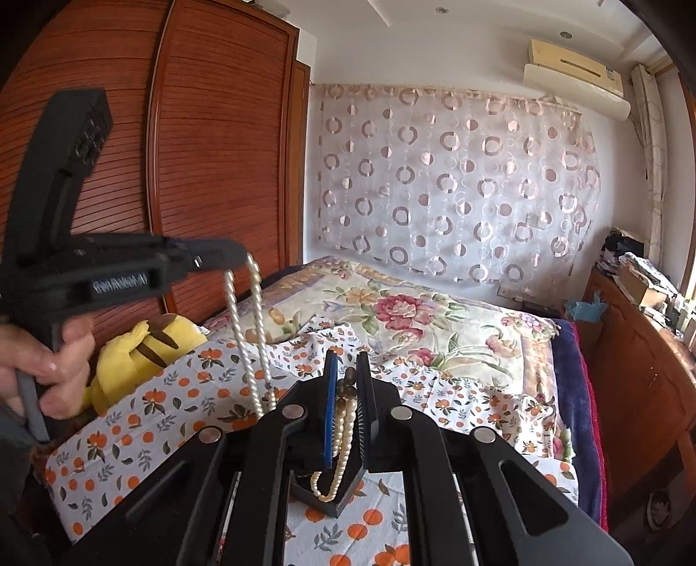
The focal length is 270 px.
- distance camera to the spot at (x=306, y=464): 3 inches.
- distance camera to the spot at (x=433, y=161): 67 inches.
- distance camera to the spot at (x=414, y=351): 35 inches.
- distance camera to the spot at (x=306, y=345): 32 inches.
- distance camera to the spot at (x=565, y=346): 35 inches.
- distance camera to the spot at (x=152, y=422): 11 inches.
